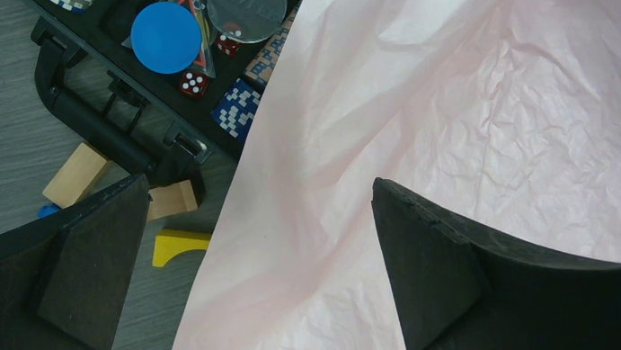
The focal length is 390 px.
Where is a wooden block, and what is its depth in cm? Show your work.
Position in the image: (84, 167)
Opposite edges: (56, 203), (97, 152)
Size in the image = sqrt((97 - 56)^2 + (203 - 152)^2) = 65 px
Real size: about 5.0 cm
Depth = focal length * real size / size in the image = 390 * 5.0 / 65 = 30.0 cm
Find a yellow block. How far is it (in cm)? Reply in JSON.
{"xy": [174, 242], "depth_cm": 30.3}
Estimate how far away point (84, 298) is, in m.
0.10
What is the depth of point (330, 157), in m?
0.25
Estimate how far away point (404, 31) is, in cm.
21.7
